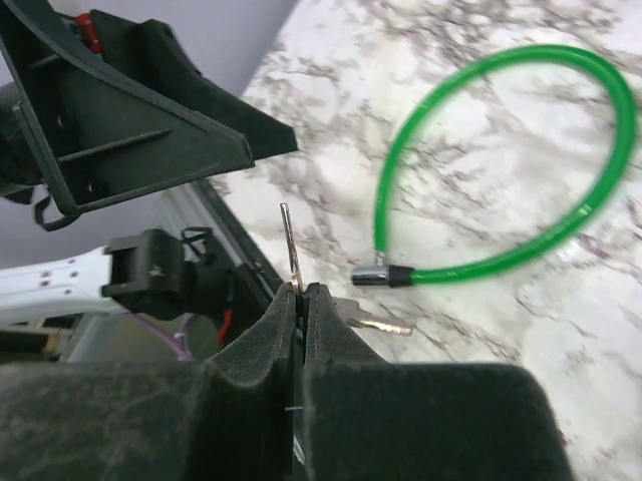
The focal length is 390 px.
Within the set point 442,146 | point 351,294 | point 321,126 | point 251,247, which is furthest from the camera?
point 251,247

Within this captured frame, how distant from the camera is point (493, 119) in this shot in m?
0.340

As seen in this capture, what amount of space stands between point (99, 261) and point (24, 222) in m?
0.313

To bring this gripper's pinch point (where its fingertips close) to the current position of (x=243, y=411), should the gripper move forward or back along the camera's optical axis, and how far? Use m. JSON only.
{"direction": "back", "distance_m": 0.103}

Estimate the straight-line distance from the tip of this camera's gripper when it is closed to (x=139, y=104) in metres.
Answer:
0.108

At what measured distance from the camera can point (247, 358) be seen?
80 mm

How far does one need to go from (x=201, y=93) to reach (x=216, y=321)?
1.085 feet

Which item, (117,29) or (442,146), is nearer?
(117,29)

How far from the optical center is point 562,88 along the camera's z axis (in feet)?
1.013

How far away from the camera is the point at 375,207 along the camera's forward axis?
38.2 cm

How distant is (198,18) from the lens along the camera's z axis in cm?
57.2

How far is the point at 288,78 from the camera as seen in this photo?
1.807 ft

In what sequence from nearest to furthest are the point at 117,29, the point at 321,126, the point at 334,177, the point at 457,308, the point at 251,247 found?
the point at 117,29 → the point at 457,308 → the point at 334,177 → the point at 321,126 → the point at 251,247

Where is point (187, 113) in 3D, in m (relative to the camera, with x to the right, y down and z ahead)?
(-0.057, -0.054, 0.162)

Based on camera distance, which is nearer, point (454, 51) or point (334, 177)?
point (454, 51)

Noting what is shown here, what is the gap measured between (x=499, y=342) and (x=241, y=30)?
58.0 cm

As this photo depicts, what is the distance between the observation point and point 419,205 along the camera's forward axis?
1.201 feet

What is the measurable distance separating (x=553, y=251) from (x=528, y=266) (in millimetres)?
20

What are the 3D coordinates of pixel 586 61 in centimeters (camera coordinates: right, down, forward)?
(19.9, -13.8, 29.5)

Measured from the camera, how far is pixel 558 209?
0.290 metres

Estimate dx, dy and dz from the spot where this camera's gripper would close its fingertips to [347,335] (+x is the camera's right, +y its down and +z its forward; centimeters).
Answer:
(1.1, 0.2, -5.6)

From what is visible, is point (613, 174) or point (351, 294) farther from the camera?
point (351, 294)

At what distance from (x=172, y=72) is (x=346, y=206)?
0.743ft

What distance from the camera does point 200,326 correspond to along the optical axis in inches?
21.23

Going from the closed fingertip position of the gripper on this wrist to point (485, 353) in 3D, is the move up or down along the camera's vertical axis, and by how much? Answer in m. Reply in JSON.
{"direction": "down", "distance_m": 0.064}

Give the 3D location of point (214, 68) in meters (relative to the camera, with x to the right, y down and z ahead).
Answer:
(-0.175, -0.279, 0.623)

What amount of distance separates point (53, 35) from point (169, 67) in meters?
0.091
